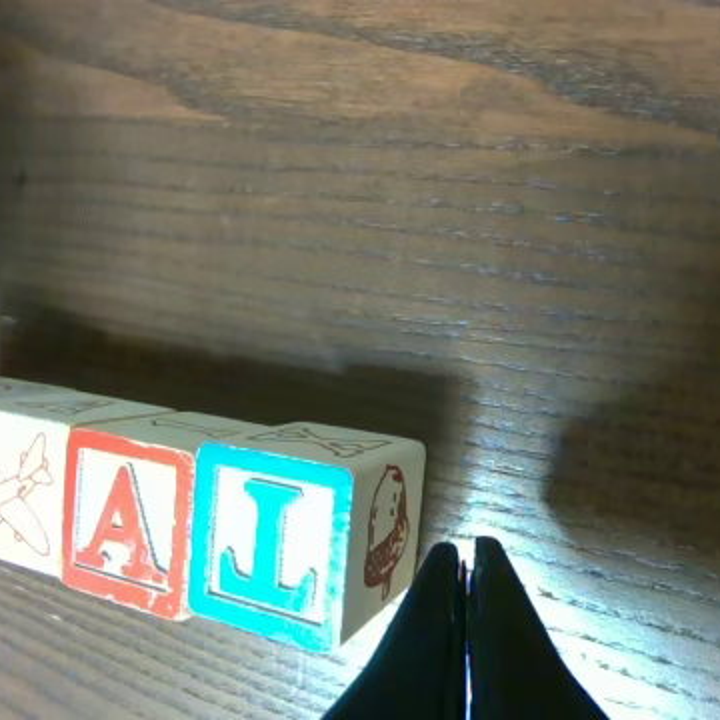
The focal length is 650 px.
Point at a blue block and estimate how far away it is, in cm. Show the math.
Location: (271, 499)
Opposite edges: (258, 633), (277, 454)
Span in the image = √((277 - 258)² + (633 - 454)²) = 180 px
True span ≈ 2.9 cm
Distance from the camera = focal length · true span / span in the image = 650 · 2.9 / 180 = 10.5 cm
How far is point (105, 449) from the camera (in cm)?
11.5
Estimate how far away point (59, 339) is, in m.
0.159
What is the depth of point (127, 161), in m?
0.150
